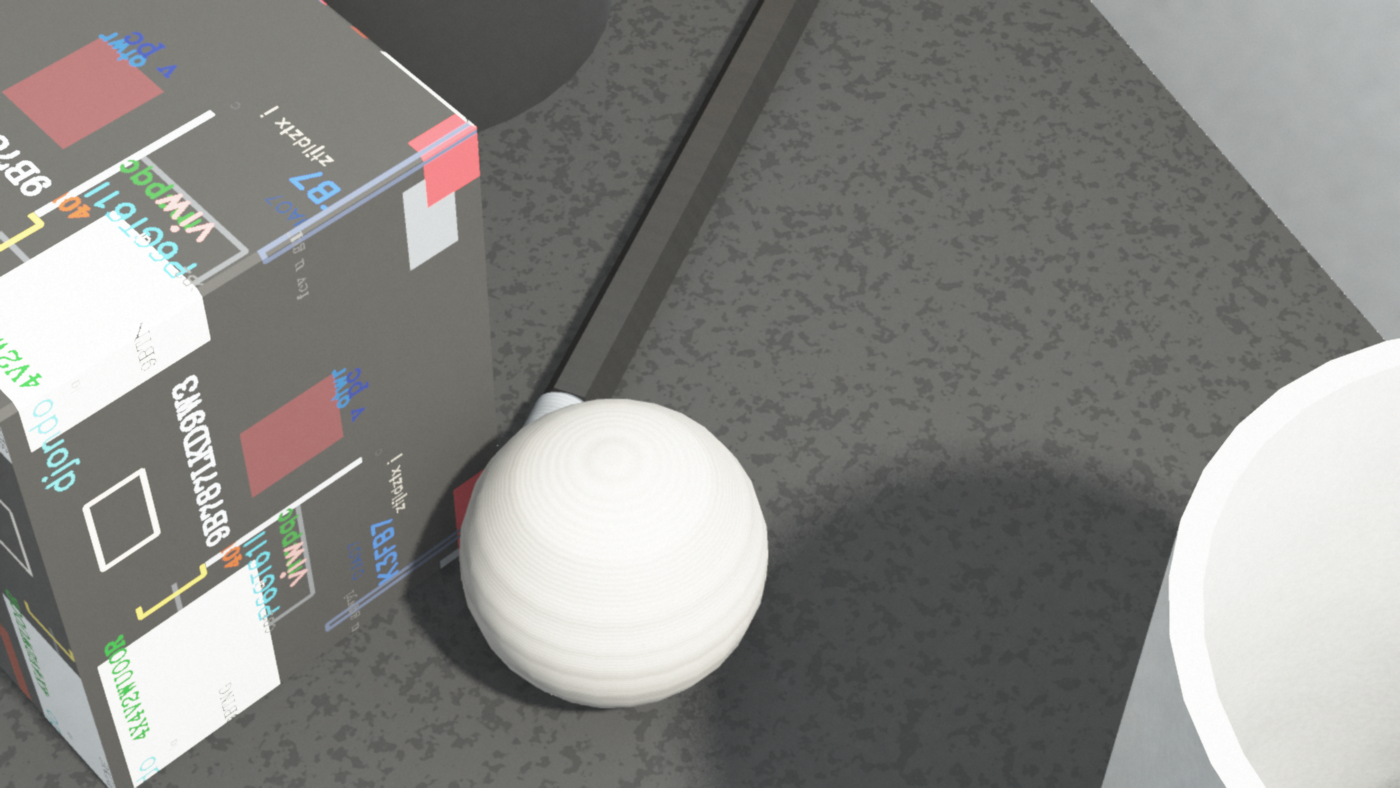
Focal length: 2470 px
Operator: How far into the scene is the surface at (x=154, y=532), counting from the camera? Use centimeters. Tell me briefly.
Robot: Somewhere near 28.8 cm.
Operator: How far into the scene is the ball @ (x=613, y=553), counting from the camera? Use centimeters. Tell me briefly.
Robot: Somewhere near 30.0 cm.
Operator: How far into the scene is the surface at (x=689, y=228), counting from the camera? Use centimeters. Tell me briefly.
Robot: Somewhere near 37.4 cm.
Operator: How far into the scene is the surface at (x=13, y=772), counting from the camera? Use centimeters. Tell me briefly.
Robot: Somewhere near 32.0 cm.
Operator: How far into the scene is the surface at (x=457, y=42), counting from the camera? Use centimeters. Tell me briefly.
Robot: Somewhere near 37.8 cm.
